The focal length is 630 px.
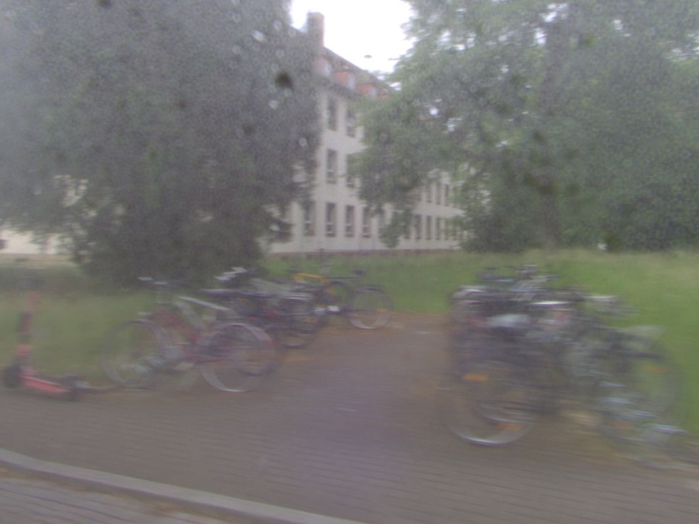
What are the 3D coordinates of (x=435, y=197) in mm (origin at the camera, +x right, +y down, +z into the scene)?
(8756, -6278, 63050)

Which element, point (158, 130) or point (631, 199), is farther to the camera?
point (631, 199)

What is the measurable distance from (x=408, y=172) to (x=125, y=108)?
14.1m

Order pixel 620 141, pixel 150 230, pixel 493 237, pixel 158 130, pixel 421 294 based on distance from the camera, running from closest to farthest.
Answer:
pixel 158 130 → pixel 421 294 → pixel 150 230 → pixel 620 141 → pixel 493 237

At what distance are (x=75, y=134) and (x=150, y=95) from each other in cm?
149

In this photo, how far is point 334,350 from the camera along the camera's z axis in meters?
8.87

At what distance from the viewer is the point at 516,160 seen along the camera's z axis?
2665cm

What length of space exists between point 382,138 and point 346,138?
17.3 m

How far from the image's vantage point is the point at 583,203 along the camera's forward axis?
23717 mm

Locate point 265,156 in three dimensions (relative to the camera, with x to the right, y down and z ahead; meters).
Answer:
(-1.78, -2.16, 13.21)

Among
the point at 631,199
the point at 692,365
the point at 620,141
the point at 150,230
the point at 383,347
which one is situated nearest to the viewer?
the point at 692,365

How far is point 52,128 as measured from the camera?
414 inches

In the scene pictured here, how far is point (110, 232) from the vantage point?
50.1 feet

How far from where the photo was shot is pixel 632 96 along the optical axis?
22.7m

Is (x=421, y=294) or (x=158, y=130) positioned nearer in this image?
(x=158, y=130)

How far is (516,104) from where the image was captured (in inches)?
1054

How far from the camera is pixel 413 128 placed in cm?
2865

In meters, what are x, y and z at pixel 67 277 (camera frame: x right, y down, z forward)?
(-8.31, 0.44, 18.57)

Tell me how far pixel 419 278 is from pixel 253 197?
7703mm

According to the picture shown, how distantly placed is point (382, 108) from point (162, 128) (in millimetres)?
16020

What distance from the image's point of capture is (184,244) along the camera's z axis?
486 inches

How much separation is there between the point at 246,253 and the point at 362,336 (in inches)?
176

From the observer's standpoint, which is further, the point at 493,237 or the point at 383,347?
the point at 493,237
